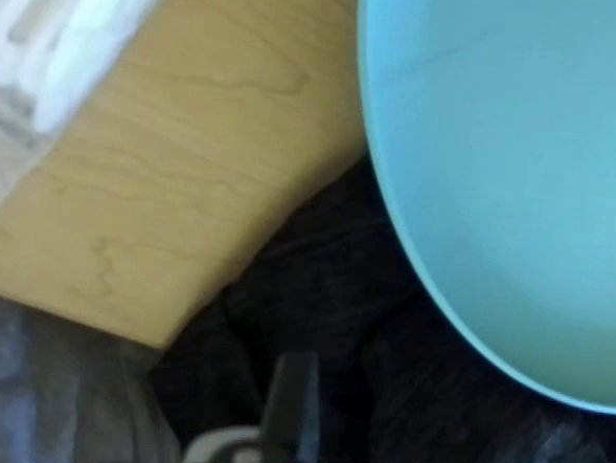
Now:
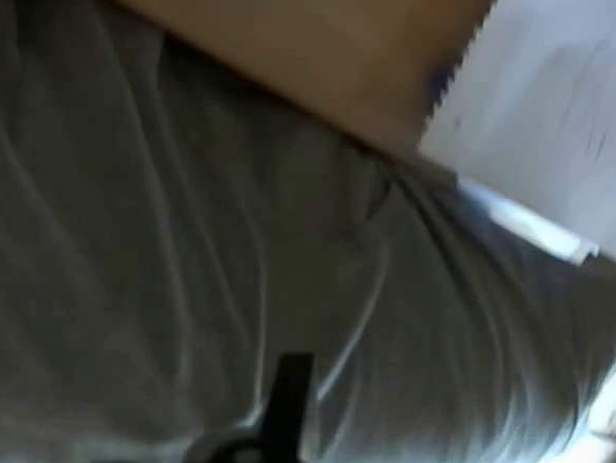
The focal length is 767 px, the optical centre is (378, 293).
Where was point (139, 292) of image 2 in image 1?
out of view
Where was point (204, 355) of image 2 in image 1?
out of view
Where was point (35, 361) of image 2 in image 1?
out of view
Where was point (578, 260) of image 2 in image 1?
out of view
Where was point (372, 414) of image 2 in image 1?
out of view
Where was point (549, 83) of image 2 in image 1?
out of view
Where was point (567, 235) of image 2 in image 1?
out of view
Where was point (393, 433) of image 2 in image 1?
out of view
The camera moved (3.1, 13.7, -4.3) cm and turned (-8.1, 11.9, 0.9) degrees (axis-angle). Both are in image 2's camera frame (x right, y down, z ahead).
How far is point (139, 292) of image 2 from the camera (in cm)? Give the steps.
Match in image 1: out of view, so can't triangulate
Depth ≈ 30.9 cm
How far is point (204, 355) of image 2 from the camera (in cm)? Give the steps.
Match in image 1: out of view, so can't triangulate
Depth ≈ 33.0 cm
